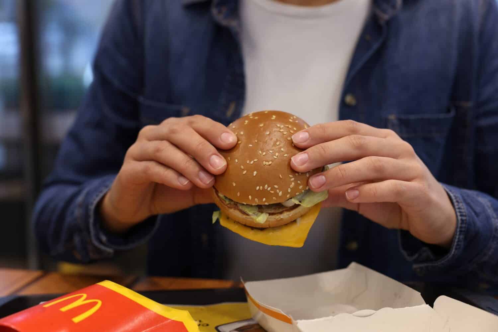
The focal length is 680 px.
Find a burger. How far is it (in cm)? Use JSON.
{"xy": [264, 173], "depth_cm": 62.4}
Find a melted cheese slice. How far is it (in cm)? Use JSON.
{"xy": [276, 233], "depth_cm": 63.8}
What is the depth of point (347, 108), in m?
0.79
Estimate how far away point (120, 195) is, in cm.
69.0
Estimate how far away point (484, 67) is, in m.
0.80
